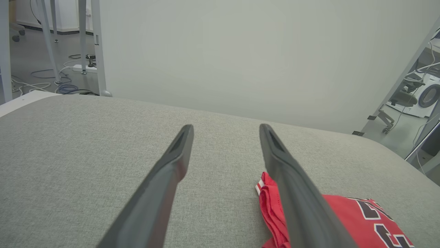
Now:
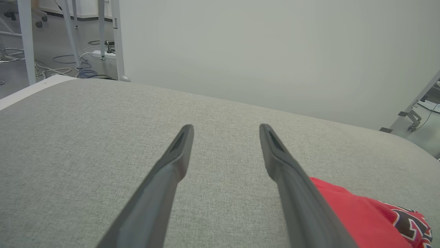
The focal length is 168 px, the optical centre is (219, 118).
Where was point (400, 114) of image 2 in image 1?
[369, 118]
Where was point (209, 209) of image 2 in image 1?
[185, 213]
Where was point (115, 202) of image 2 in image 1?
[95, 211]
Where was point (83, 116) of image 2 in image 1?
[63, 131]
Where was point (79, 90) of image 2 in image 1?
[59, 107]
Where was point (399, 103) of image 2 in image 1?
[367, 107]
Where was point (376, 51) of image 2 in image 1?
[340, 63]
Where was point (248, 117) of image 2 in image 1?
[226, 127]
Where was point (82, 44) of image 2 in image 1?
[62, 58]
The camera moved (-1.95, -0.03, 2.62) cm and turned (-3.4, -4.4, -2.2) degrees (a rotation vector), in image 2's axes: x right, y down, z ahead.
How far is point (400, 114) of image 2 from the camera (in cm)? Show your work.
Same point in image 1: (369, 118)
Lens distortion: too large to triangulate
Depth ≈ 68.3 cm
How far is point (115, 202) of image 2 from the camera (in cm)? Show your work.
Same point in image 1: (95, 211)
Lens distortion: too large to triangulate
Depth ≈ 18.0 cm
